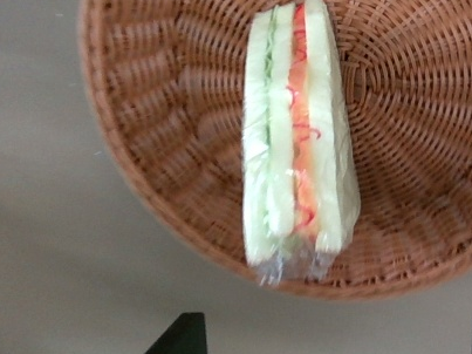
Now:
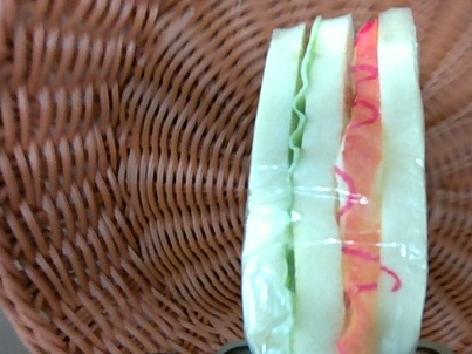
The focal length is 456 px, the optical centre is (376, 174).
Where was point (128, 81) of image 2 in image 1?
[179, 16]
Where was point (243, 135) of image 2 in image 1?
hidden
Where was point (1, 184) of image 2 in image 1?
[111, 89]
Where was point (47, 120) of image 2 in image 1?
[133, 46]
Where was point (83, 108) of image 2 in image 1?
[153, 37]
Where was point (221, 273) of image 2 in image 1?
hidden
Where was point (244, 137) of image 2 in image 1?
hidden
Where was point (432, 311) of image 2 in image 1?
[403, 170]
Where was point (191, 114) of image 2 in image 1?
[223, 36]
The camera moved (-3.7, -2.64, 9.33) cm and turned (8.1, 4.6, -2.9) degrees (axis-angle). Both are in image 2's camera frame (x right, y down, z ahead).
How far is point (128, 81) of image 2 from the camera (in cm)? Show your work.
In image 1: (179, 16)
Lens distortion: small
Without the rotation = (179, 16) rotated by (-8.1, -4.6, 2.9) degrees = (150, 70)
Parallax in x = 150 − 128 = 22 px
Pixels from centre = 150 − 376 = -226 px
Depth = (focal length × move right − pixels from centre × move ahead) ÷ parallax = (456 × (-3.7) − (-226) × 9.33) ÷ 22 = (-1687.2 − (-2108.58)) ÷ 22 = 421.38 ÷ 22 = 19.2 cm
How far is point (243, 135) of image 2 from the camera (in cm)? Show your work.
In image 1: hidden, so can't triangulate
Depth by eye ≈ 20.7 cm
